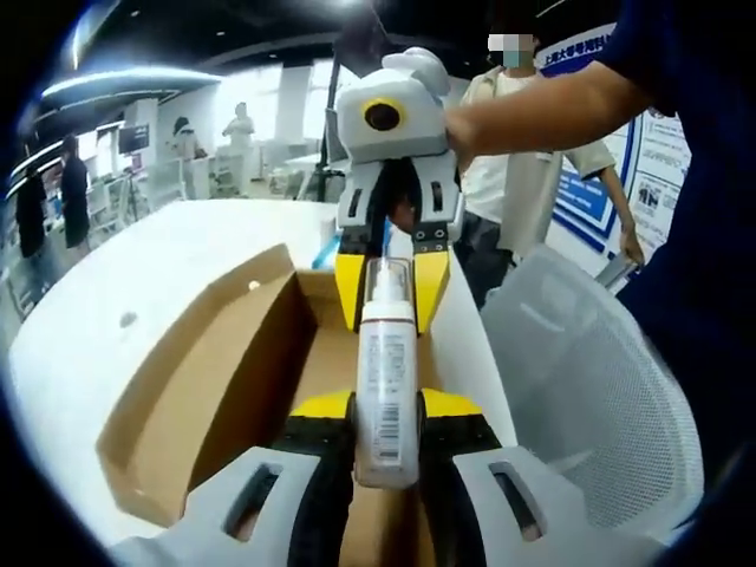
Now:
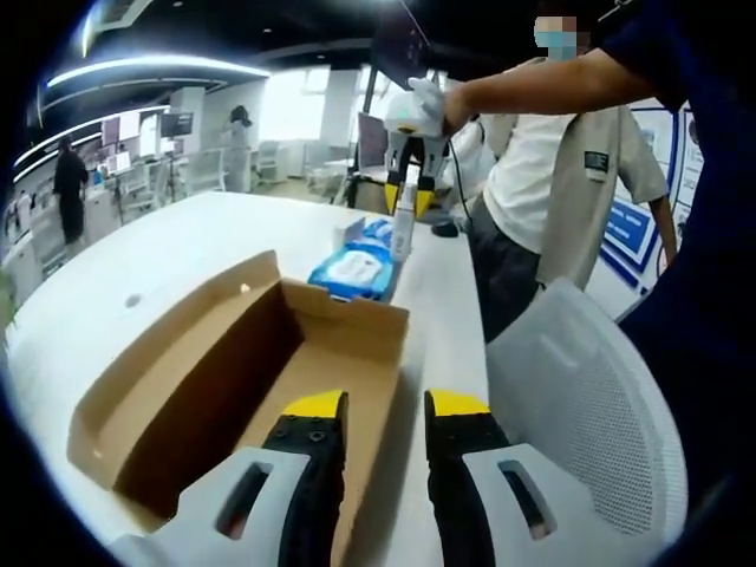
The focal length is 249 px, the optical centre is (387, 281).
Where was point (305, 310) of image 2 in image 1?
[321, 295]
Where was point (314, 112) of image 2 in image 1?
[268, 112]
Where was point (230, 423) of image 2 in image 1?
[272, 418]
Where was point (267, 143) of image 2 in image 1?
[223, 148]
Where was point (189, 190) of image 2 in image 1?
[152, 205]
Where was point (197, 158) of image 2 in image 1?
[156, 171]
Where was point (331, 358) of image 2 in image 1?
[350, 339]
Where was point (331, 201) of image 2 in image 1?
[294, 198]
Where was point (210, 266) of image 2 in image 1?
[203, 272]
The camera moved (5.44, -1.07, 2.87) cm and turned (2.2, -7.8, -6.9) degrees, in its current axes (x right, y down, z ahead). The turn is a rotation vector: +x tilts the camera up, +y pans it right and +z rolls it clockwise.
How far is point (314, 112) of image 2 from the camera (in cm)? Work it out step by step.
Match in image 1: (268, 112)
Lens distortion: too large to triangulate
Estimated depth ≈ 402.0 cm
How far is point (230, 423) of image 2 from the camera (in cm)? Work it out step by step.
Match in image 1: (272, 418)
Lens distortion: too large to triangulate
Estimated depth ≈ 18.2 cm
